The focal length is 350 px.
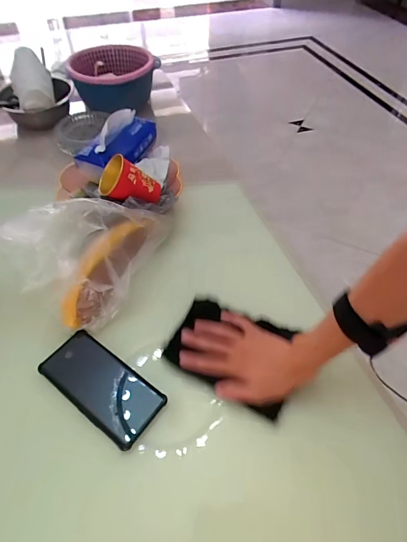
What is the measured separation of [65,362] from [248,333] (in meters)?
0.252

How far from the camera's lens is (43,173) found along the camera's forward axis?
0.969m

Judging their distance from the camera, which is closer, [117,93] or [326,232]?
[117,93]

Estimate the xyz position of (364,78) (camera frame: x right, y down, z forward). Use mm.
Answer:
(948, -1136, 2054)

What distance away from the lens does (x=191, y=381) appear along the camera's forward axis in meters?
0.461

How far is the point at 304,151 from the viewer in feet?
5.173

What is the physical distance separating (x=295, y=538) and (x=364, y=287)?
0.430 m

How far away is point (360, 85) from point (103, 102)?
1.732 metres

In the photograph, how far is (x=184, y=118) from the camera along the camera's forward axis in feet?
7.013

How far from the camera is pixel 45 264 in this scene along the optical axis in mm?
470

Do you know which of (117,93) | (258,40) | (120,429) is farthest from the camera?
(258,40)

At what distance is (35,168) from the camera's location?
3.131 ft

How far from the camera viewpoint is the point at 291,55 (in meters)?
2.286

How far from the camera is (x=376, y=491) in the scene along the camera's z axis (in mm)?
542

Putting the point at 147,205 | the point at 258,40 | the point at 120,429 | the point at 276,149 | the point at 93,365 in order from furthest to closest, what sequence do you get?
the point at 258,40 → the point at 276,149 → the point at 147,205 → the point at 93,365 → the point at 120,429

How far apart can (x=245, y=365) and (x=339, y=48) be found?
2.511 meters

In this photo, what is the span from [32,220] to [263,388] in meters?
0.376

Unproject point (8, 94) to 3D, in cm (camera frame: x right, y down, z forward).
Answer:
(-50.1, -45.3, 89.7)

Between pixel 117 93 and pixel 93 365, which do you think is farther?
pixel 117 93

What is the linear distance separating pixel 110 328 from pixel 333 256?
2.890 feet

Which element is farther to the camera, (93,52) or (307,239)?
(307,239)

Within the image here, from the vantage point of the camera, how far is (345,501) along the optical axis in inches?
21.53

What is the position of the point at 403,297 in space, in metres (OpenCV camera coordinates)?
(0.194, 0.026, 0.339)
